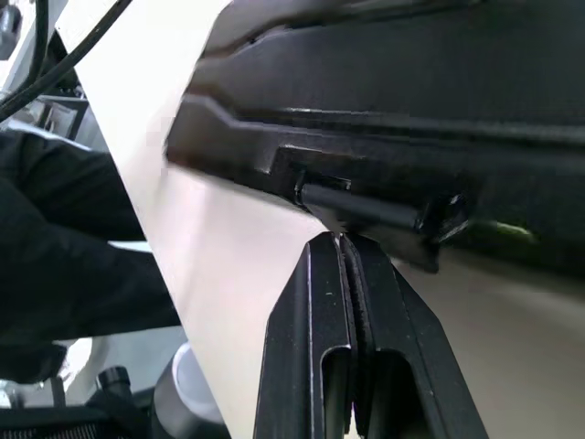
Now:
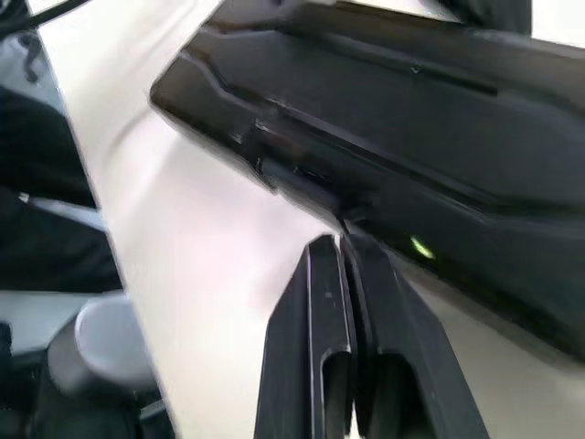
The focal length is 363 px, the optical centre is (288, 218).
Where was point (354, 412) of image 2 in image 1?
on the gripper
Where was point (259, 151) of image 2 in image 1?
moved
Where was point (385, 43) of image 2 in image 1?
out of view
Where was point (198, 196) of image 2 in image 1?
[261, 225]
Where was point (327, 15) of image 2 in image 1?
out of view
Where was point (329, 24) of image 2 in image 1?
out of view
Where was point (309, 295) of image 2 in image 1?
on the gripper
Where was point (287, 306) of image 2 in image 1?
on the gripper
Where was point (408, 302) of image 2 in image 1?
on the gripper
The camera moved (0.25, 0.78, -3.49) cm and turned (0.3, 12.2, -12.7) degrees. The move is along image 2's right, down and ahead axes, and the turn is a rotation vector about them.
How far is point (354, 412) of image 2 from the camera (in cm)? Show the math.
In image 1: it moves with the camera, so can't triangulate
Depth ≈ 6.7 cm
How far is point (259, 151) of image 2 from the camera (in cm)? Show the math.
In image 1: it moved, so can't triangulate
Depth ≈ 10.7 cm
